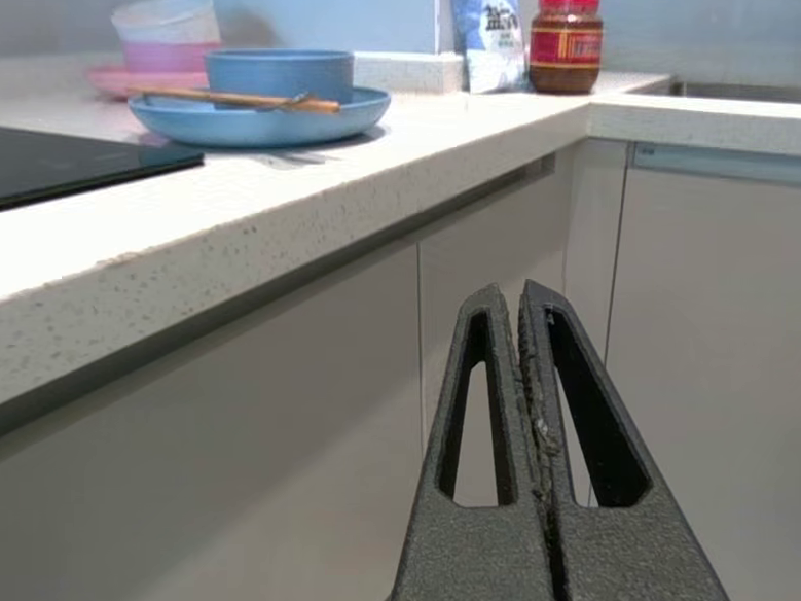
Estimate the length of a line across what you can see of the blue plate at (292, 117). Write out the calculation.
Actual size ≈ 18.1 cm
Endpoints: (143, 123), (382, 115)
Size in pixels = √((382 - 143)² + (123 - 115)²) = 239 px
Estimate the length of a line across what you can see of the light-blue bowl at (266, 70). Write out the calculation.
Actual size ≈ 11.2 cm
Endpoints: (206, 66), (352, 78)
Size in pixels = √((352 - 206)² + (78 - 66)²) = 146 px
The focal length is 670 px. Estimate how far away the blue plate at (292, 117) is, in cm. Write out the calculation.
Depth = focal length × actual size / size in pixels = 670 × 18.1 / 239 = 50.7 cm
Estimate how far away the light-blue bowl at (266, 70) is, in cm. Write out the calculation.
Depth = focal length × actual size / size in pixels = 670 × 11.2 / 146 = 51.4 cm
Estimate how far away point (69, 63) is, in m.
0.908
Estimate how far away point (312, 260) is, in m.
0.439
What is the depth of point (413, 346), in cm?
57.3
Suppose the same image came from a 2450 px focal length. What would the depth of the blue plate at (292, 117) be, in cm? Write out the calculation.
Depth = focal length × actual size / size in pixels = 2450 × 18.1 / 239 = 185.5 cm
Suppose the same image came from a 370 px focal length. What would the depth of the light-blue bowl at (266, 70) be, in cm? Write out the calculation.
Depth = focal length × actual size / size in pixels = 370 × 11.2 / 146 = 28.4 cm
